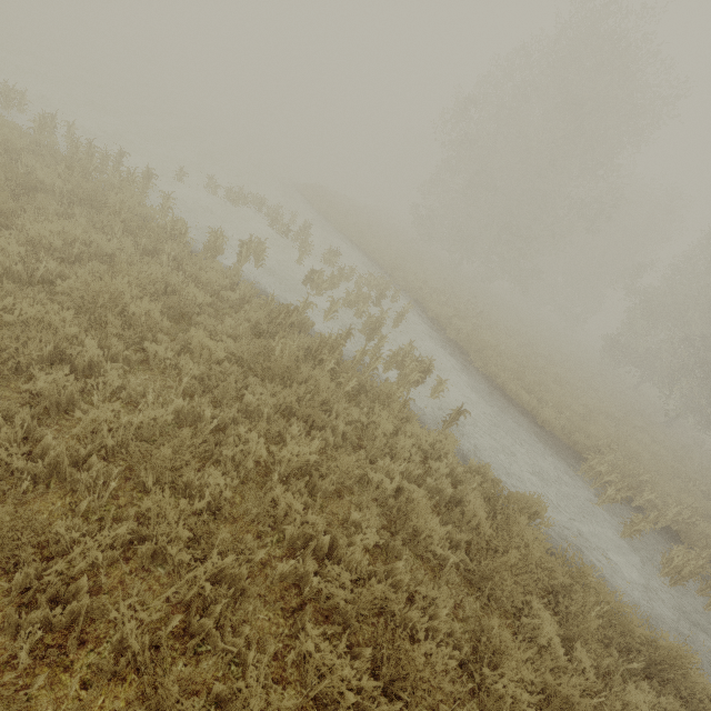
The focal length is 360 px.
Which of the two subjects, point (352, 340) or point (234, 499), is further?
point (352, 340)

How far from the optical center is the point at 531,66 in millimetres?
23641

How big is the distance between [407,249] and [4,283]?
2546 centimetres

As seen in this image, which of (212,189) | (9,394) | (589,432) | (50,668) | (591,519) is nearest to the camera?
(50,668)

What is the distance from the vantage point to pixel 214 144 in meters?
25.6

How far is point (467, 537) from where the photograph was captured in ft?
16.2

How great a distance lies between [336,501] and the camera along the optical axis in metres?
4.70

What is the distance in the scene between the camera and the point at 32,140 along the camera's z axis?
8.10 metres

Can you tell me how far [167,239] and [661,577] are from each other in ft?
41.1

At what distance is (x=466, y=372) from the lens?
12.0m

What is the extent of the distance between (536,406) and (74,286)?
41.0 ft

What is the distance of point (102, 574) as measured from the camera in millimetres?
2748

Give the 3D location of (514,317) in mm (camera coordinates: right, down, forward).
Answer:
(11940, -2871, 26625)

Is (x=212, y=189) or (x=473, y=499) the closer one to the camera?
(x=473, y=499)

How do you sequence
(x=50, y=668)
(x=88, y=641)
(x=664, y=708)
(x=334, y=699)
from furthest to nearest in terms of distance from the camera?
(x=664, y=708), (x=334, y=699), (x=88, y=641), (x=50, y=668)

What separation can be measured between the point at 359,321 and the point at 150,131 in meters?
17.3

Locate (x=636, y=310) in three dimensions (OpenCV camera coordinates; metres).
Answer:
(17.98, -2.88, 22.78)

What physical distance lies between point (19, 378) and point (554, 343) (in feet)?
98.7

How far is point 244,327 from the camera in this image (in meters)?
6.47

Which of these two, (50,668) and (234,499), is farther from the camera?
(234,499)
